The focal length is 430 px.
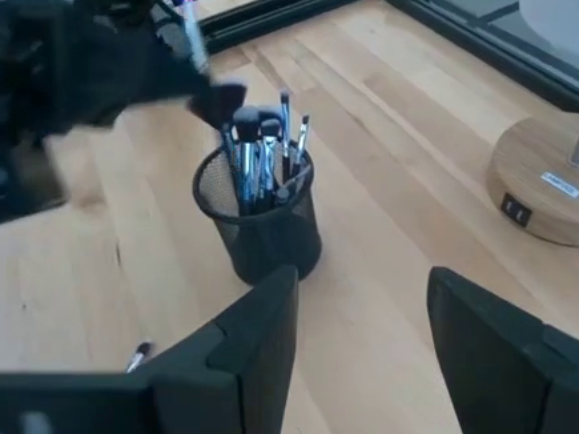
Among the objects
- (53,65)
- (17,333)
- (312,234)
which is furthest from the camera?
(17,333)

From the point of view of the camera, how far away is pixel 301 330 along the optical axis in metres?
0.344

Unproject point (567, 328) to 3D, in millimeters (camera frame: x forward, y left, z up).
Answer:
(305, -208, -83)

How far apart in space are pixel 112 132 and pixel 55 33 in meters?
0.377

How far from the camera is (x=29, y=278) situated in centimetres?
43.1

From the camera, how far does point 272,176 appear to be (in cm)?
33.6

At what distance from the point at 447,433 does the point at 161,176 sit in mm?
380

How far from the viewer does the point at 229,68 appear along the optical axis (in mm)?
629

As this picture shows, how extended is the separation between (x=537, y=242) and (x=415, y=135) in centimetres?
17.8

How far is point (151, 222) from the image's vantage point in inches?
17.76

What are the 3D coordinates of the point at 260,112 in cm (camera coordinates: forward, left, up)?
(32.2, 2.1, 7.6)

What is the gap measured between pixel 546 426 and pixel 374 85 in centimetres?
53.1

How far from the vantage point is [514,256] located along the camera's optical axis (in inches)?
13.86

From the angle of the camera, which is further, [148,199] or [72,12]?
[148,199]

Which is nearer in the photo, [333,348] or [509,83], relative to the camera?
[333,348]

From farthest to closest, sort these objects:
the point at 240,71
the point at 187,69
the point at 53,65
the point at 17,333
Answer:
the point at 240,71 > the point at 17,333 > the point at 187,69 > the point at 53,65

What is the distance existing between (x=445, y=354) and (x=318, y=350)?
250 mm

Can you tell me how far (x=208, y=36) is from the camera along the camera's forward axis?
66.3 cm

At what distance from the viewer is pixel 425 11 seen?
622mm

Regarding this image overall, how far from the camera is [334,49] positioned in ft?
2.031

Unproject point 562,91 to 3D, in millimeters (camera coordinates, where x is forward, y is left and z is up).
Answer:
(455, -302, 140)

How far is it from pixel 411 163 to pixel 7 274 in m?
0.413

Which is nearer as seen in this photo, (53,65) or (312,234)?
(53,65)
